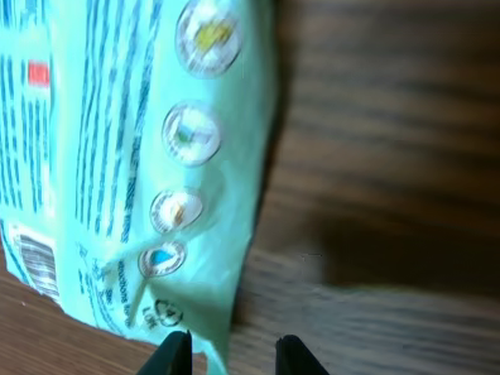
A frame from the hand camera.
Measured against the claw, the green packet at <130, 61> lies left.
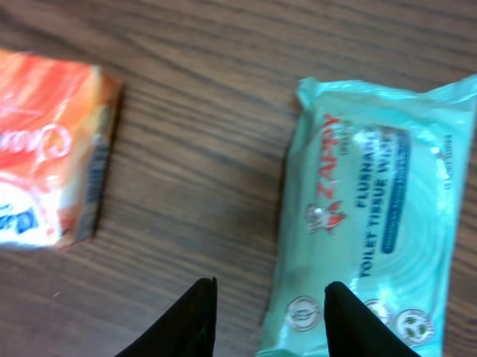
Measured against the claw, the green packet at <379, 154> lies right.
